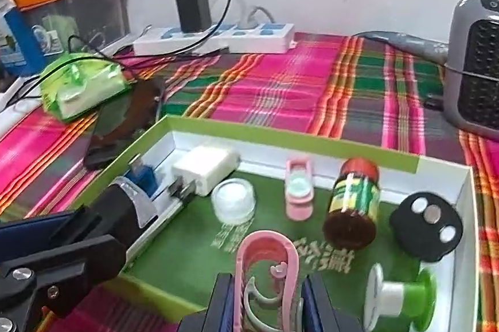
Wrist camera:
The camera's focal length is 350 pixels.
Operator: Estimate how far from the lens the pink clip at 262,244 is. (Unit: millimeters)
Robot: 123 mm.
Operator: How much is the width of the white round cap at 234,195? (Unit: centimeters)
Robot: 2.7 cm.
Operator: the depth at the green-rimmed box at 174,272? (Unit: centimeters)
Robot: 20.6 cm.
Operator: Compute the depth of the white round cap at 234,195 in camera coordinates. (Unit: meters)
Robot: 0.226 m.
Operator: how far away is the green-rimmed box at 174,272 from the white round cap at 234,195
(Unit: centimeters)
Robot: 6.2 cm.
